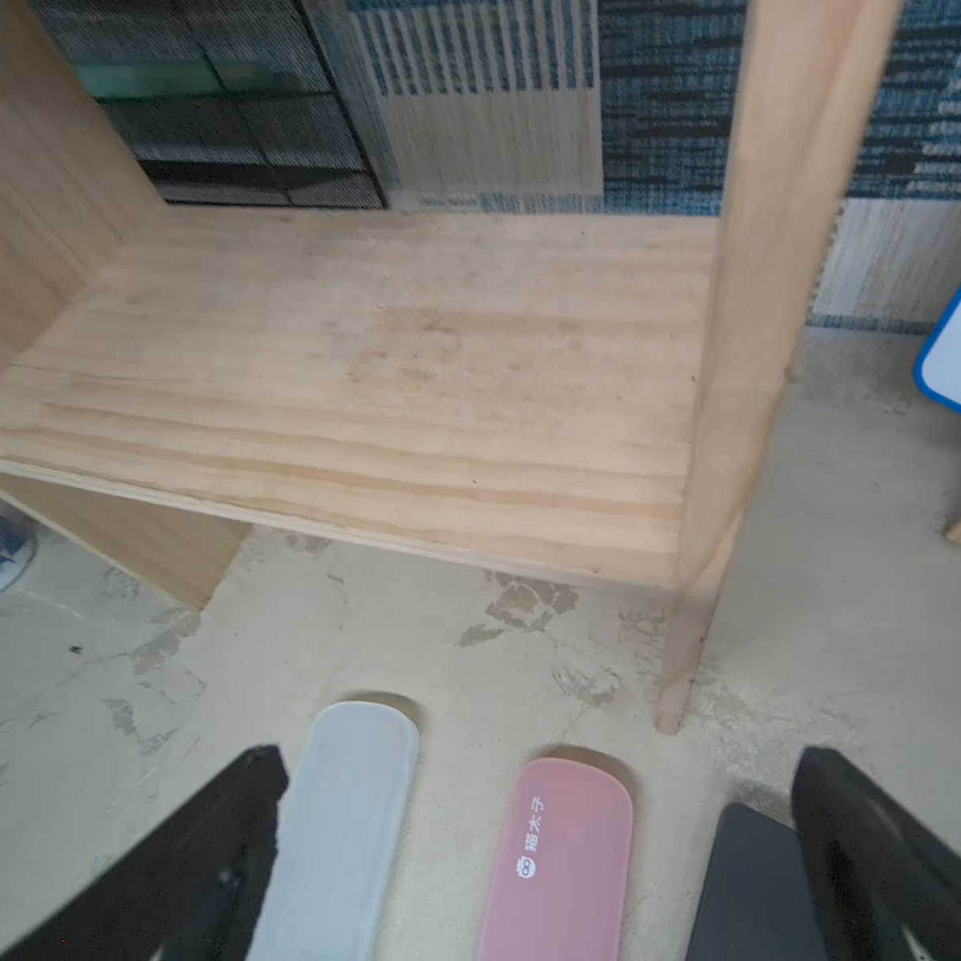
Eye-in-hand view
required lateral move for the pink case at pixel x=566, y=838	right
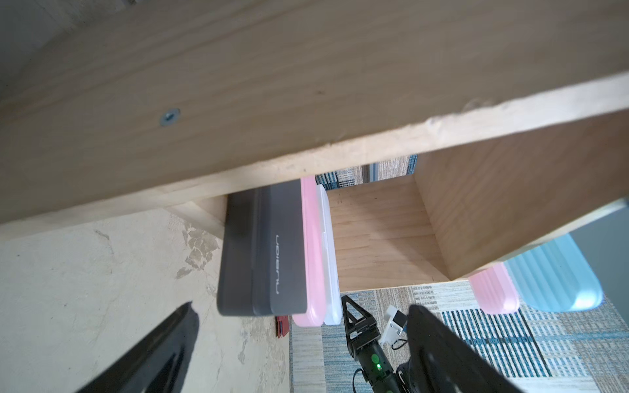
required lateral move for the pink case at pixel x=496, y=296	right
